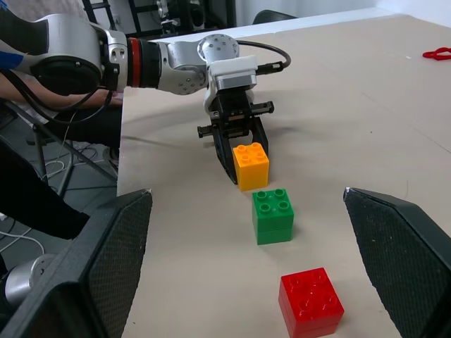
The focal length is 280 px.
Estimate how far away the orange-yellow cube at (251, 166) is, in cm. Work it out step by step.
Real size: about 3.3 cm
Edge pixels: (236, 169), (268, 163)
Size in the image = sqrt((268 - 236)^2 + (169 - 163)^2) = 33 px
Depth = focal length * real size / size in the image = 280 * 3.3 / 33 = 28.0 cm
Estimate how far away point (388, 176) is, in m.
0.295
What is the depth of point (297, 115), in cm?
40.8
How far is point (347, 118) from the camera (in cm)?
39.3
